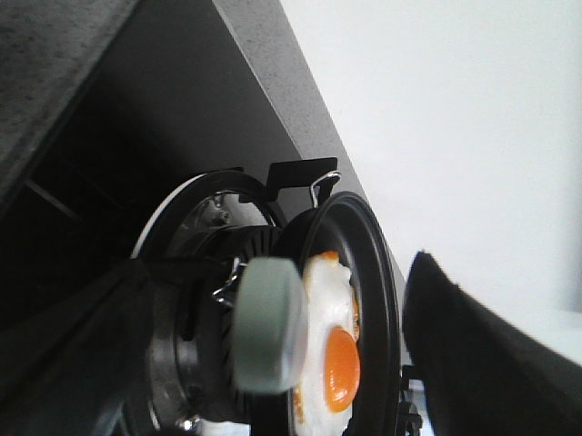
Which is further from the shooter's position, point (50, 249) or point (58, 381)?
point (50, 249)

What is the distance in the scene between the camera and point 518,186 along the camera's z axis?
1.754ft

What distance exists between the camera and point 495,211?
584mm

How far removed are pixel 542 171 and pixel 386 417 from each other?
1.168 feet

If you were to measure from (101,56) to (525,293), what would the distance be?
30.28 inches

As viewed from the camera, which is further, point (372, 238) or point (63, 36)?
point (372, 238)

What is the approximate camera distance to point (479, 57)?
1.322 feet

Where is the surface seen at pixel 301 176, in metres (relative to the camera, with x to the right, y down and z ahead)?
(0.006, -0.014, 0.286)

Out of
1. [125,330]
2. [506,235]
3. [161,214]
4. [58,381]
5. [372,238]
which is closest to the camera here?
[58,381]

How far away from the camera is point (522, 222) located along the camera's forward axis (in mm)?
593

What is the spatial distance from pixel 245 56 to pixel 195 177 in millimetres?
133

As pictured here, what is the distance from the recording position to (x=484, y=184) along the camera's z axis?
545 millimetres

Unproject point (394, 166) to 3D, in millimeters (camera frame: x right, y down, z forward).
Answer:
(127, -39, 551)

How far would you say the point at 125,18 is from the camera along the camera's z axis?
8.87 inches

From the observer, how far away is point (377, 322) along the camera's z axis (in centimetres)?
30.9

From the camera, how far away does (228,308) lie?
0.218m

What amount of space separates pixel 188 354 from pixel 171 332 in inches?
0.54

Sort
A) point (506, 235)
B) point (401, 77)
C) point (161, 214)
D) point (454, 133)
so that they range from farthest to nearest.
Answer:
point (506, 235)
point (454, 133)
point (401, 77)
point (161, 214)

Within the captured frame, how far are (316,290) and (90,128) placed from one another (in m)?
0.133

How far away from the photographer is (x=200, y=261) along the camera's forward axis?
0.547 ft

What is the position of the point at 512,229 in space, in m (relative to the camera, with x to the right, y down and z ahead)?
(0.300, 0.043, 0.611)

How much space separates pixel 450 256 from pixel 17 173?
652 millimetres

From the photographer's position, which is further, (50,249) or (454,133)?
(454,133)
